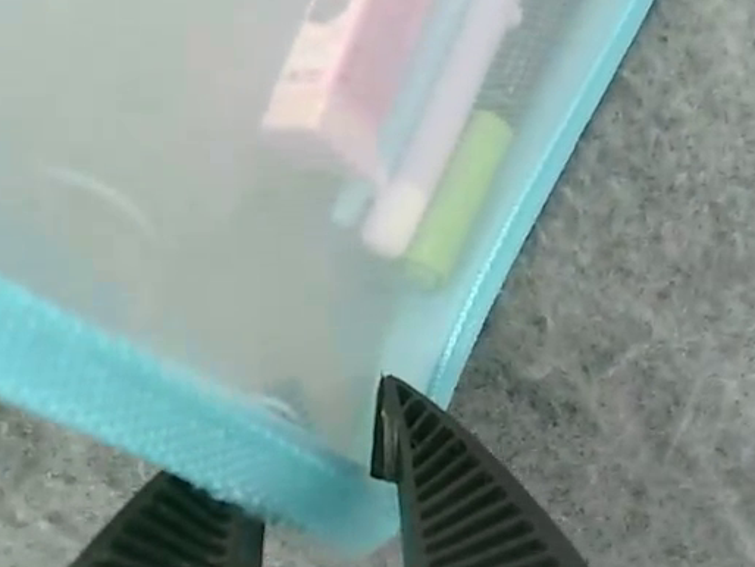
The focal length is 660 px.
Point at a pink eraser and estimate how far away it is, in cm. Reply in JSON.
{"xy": [360, 33], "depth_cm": 15.4}
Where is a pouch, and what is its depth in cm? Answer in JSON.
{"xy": [219, 188], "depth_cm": 14.5}
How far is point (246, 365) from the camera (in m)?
0.142
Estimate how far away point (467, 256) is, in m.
0.155
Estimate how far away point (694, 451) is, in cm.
16.8
